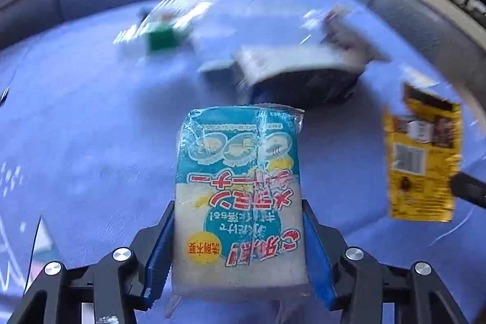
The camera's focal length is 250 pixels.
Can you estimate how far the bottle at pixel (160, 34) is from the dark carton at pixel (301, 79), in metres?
Between the dark carton at pixel (301, 79) and the bottle at pixel (160, 34), the distance is 0.129 m.
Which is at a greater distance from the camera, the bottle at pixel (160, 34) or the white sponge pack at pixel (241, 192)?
As for the bottle at pixel (160, 34) and the white sponge pack at pixel (241, 192), the farther away is the bottle.
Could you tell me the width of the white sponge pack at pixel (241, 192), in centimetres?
From the image, the width of the white sponge pack at pixel (241, 192) is estimated at 5.8 cm.
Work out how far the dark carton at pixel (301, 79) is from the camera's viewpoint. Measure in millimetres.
The distance between the lens and the dark carton at pixel (301, 79) is 199 mm.
